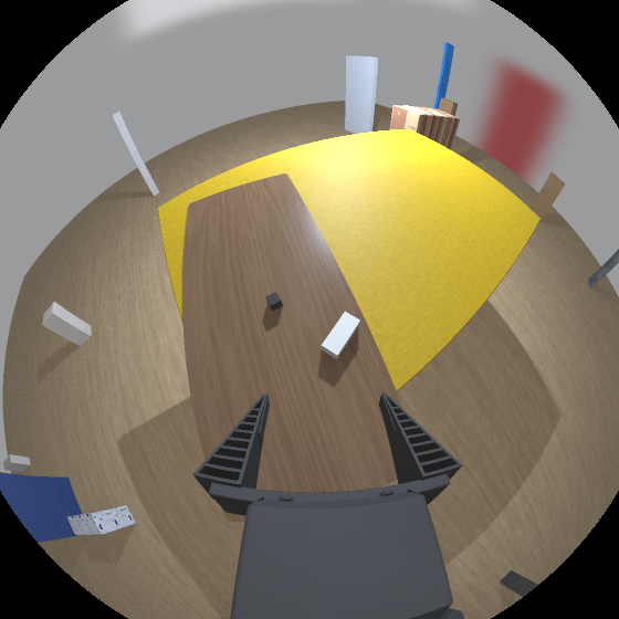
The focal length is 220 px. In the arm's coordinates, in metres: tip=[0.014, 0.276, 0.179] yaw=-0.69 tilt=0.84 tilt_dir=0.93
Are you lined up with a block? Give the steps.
Block: at (341, 335)
Going straight down, the gripper lands at: (323, 408)
Error right in the picture ~ 0.025 m
Error up in the picture ~ 0.094 m
Picture right, in the arm's axes = (cos(yaw), sin(yaw)) = (cos(-0.69), sin(-0.69)) = (0.771, -0.637)
Picture up, in the arm's axes = (-sin(yaw), cos(yaw)) = (0.637, 0.771)
Move = error right * picture right + error up * picture up = 0.025 * (0.771, -0.637) + 0.094 * (0.637, 0.771) = (0.079, 0.057) m
Target = tip + move = (0.014, 0.276) + (0.079, 0.057) = (0.093, 0.333) m
Distance to move = sqrt(0.079**2 + 0.057**2) = 0.097 m
Lined up (within 0.02 m)? 0.097 >= 0.02, so no
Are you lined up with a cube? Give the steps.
Cube: at (274, 301)
Going straight down, the gripper lands at: (323, 408)
Error right in the picture ~ -0.069 m
Error up in the picture ~ 0.148 m
Picture right, in the arm's axes = (cos(yaw), sin(yaw)) = (cos(-0.69), sin(-0.69)) = (0.771, -0.637)
Picture up, in the arm's axes = (-sin(yaw), cos(yaw)) = (0.637, 0.771)
Move = error right * picture right + error up * picture up = -0.069 * (0.771, -0.637) + 0.148 * (0.637, 0.771) = (0.041, 0.158) m
Target = tip + move = (0.014, 0.276) + (0.041, 0.158) = (0.055, 0.434) m
Distance to move = sqrt(0.041**2 + 0.158**2) = 0.163 m
Lined up (within 0.02 m)? 0.163 >= 0.02, so no
